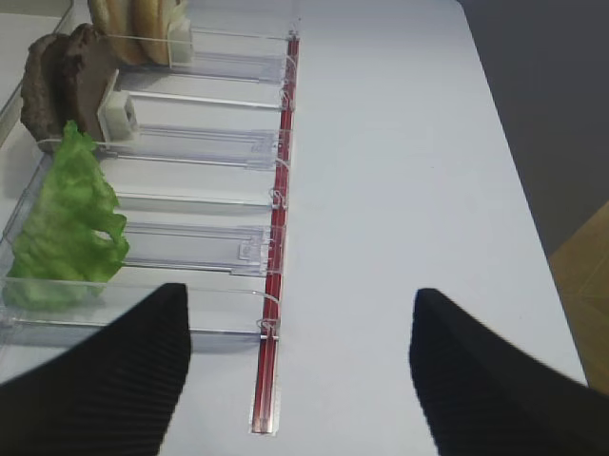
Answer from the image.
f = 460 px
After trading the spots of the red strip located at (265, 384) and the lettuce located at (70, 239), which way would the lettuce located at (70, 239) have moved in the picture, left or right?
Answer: right
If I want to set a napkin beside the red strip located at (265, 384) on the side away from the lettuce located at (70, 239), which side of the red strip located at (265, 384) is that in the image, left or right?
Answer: right
